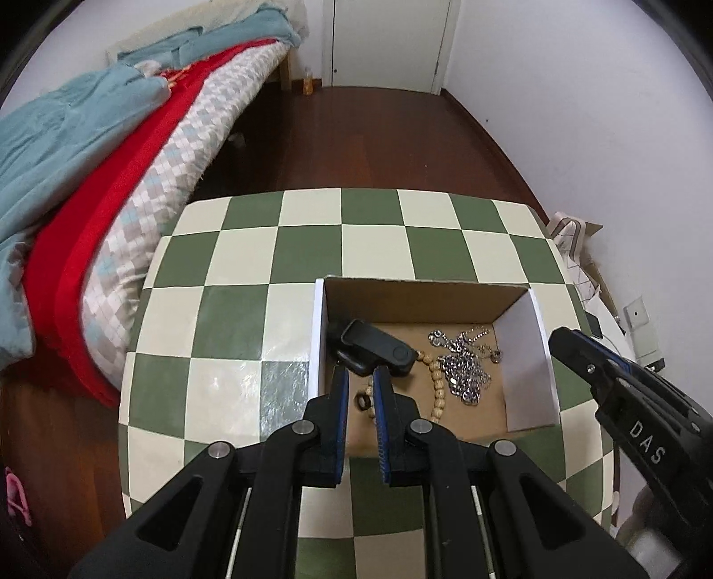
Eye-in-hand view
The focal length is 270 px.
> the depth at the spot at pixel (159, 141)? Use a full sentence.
The spot at pixel (159, 141) appears at a camera distance of 366 mm.
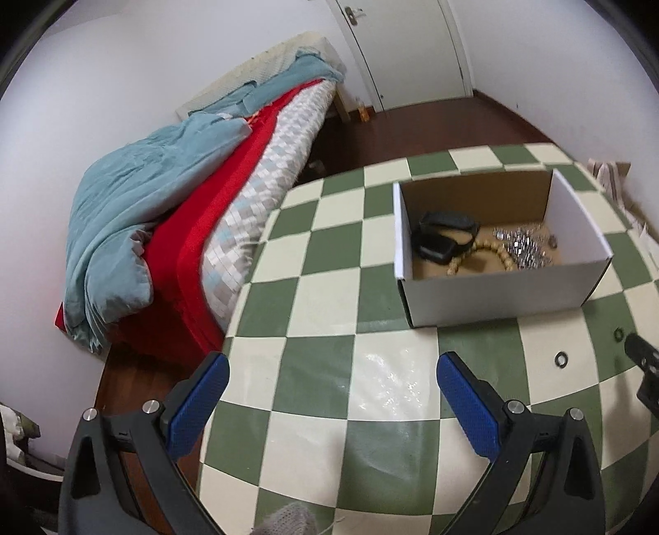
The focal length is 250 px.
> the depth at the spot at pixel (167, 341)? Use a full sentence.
The spot at pixel (167, 341) appears at a camera distance of 529 mm.
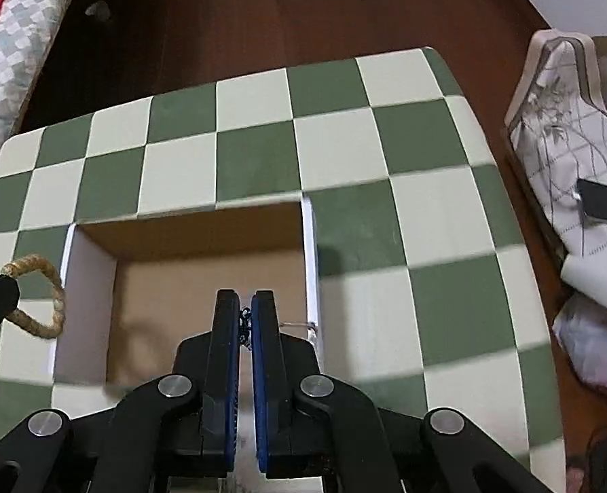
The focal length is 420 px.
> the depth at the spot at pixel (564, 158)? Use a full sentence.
The spot at pixel (564, 158) appears at a camera distance of 593 mm.
